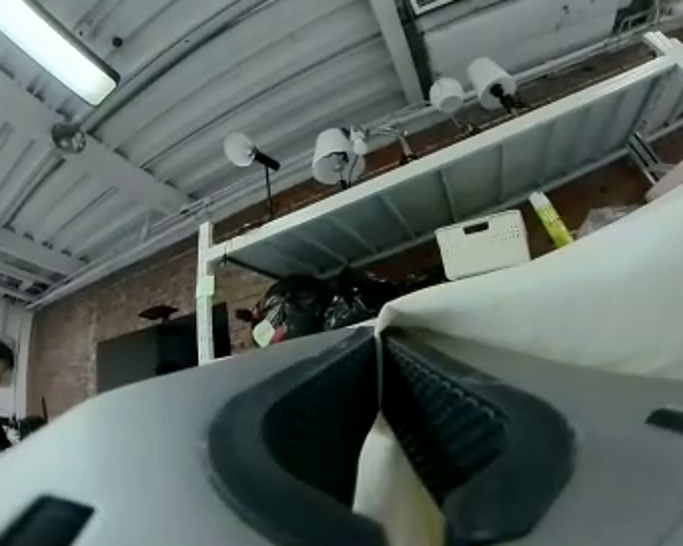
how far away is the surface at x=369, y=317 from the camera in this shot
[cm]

The depth is 81.5 centimetres.

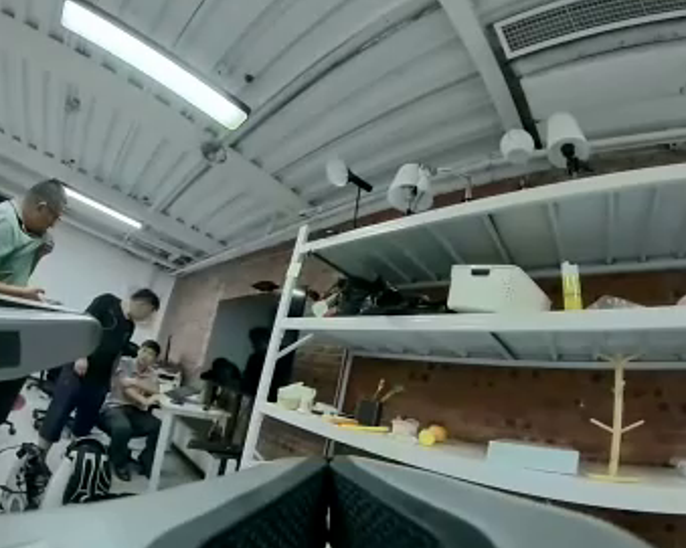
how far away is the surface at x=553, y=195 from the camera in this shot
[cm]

The depth is 84.5 centimetres.

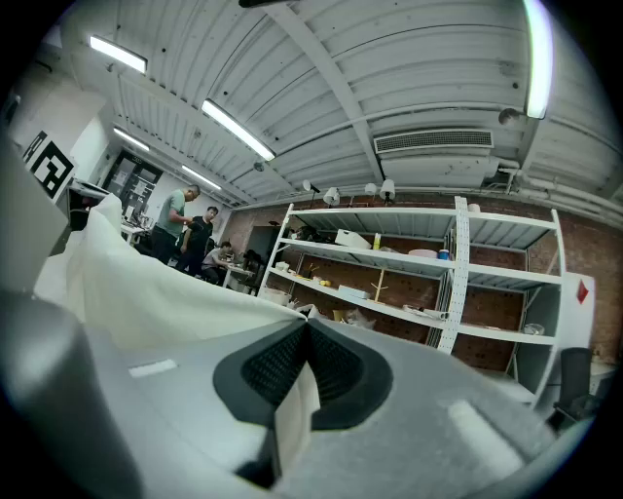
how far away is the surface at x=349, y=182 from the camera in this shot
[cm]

The depth is 249.4 centimetres.

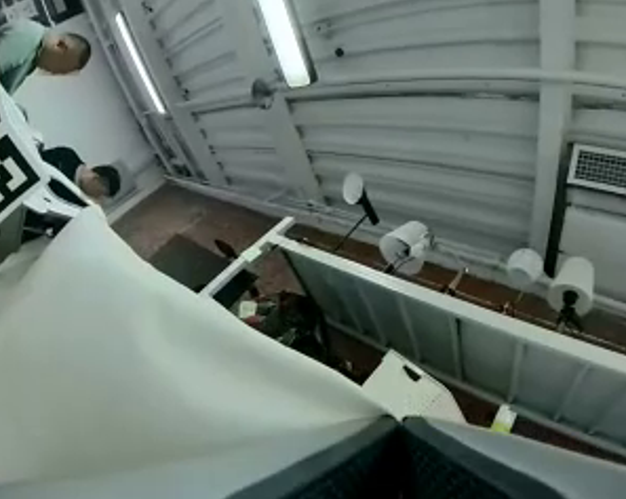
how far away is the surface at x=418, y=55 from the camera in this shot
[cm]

The depth is 143.9 centimetres.

